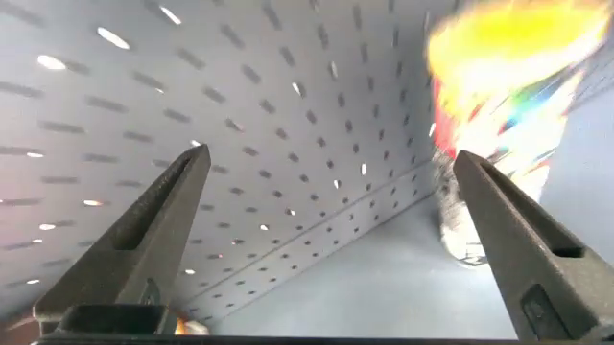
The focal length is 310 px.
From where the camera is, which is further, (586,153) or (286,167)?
(586,153)

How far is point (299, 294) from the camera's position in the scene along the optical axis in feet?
1.012

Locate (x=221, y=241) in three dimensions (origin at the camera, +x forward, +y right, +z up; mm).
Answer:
(260, -72, -54)

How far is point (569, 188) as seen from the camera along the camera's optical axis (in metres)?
0.318

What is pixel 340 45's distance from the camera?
209mm

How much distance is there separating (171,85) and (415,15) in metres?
0.169

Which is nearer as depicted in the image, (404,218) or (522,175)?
(522,175)

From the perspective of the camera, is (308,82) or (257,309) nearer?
(308,82)

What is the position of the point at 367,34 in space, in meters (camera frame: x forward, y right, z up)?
(0.212, 0.041, 0.095)

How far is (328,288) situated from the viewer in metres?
0.305

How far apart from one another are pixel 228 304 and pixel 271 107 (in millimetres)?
204

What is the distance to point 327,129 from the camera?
24.2 centimetres

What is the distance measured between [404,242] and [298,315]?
0.125 m

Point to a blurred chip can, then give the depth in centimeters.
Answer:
[507,105], 16.0 centimeters

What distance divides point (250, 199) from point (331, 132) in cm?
8.2

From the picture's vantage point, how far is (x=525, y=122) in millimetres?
170

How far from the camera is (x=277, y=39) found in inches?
7.48

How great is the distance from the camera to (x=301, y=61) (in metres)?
0.205
